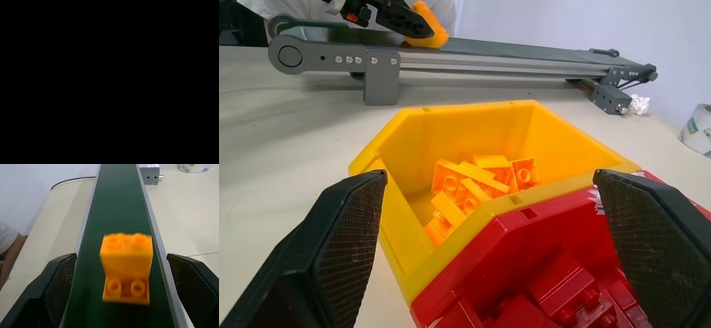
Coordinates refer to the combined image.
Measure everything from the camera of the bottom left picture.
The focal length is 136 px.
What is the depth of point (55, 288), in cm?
6.4
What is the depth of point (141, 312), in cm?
9.4
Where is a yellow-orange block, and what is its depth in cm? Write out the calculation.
Pixel: (126, 266)
Edges: (103, 266), (150, 269)
Span in pixels = √((150 - 103)² + (269 - 266)²) = 47 px
True span ≈ 3.2 cm
Depth = focal length × true span / span in pixels = 136 × 3.2 / 47 = 9.3 cm
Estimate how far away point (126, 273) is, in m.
0.095
